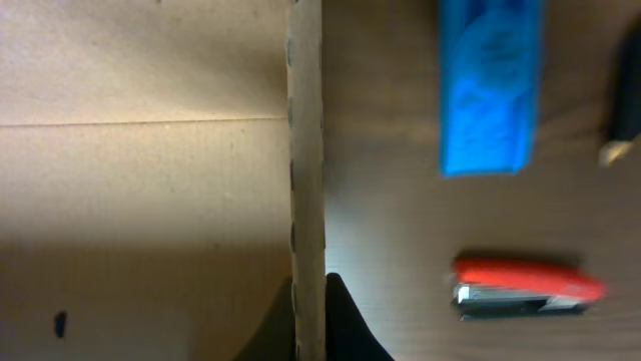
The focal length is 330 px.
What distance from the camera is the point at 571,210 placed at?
244mm

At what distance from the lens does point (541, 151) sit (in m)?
0.24

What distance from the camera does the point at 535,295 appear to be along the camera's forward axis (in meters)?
0.23

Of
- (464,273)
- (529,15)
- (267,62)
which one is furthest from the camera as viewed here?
(464,273)

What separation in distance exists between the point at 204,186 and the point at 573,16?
0.871 feet

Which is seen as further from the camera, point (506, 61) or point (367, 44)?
point (367, 44)

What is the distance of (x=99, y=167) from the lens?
16.3 cm

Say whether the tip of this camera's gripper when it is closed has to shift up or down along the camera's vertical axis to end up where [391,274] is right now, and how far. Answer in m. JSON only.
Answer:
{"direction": "down", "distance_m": 0.038}

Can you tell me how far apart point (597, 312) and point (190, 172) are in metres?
0.32

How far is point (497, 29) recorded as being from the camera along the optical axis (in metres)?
0.20

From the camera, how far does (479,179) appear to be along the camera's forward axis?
0.24 metres

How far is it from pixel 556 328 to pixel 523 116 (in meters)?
0.18

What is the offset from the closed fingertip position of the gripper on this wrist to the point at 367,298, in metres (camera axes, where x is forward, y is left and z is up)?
(0.157, -0.039, -0.057)

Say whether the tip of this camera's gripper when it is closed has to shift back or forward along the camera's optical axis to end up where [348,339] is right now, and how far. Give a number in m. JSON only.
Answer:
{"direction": "back", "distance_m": 0.035}

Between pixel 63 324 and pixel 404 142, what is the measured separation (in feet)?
0.74

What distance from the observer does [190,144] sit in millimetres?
163

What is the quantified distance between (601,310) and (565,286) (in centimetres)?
6.2

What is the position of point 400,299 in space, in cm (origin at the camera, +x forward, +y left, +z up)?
(25.2, -6.4, -9.4)

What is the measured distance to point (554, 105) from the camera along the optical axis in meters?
0.23

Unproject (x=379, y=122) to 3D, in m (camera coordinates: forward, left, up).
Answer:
(0.230, -0.043, 0.040)

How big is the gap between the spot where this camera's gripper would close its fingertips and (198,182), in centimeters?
9.6

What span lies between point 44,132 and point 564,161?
0.33 m

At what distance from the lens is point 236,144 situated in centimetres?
16.3

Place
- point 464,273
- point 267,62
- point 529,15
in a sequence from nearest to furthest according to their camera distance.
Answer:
point 267,62, point 529,15, point 464,273

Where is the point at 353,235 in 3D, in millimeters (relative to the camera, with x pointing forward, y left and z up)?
(243, -26, -42)

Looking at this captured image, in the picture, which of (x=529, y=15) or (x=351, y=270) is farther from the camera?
(x=351, y=270)

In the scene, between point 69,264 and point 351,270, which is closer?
point 69,264
